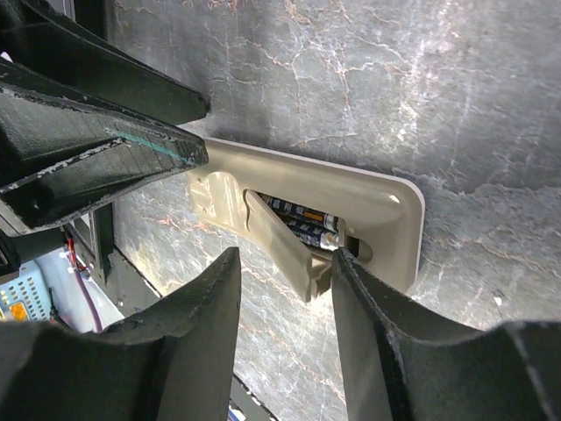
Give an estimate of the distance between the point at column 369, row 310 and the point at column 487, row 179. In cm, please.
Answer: around 7 centimetres
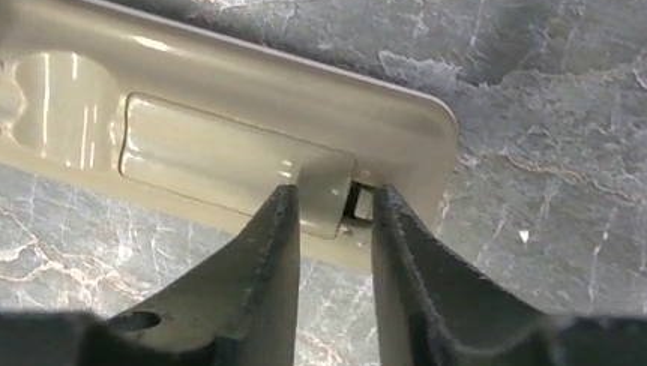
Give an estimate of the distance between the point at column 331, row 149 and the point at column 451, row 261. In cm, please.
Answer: around 5 centimetres
